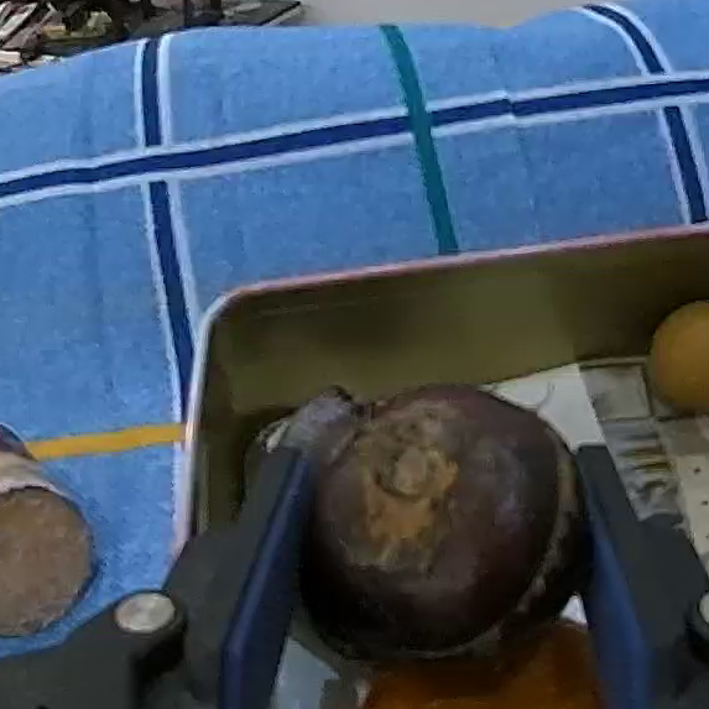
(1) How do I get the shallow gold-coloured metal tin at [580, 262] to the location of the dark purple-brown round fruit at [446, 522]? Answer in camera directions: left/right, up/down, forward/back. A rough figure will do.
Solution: 31 millimetres left, 36 millimetres down, 72 millimetres back.
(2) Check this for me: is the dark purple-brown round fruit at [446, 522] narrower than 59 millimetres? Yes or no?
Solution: Yes.
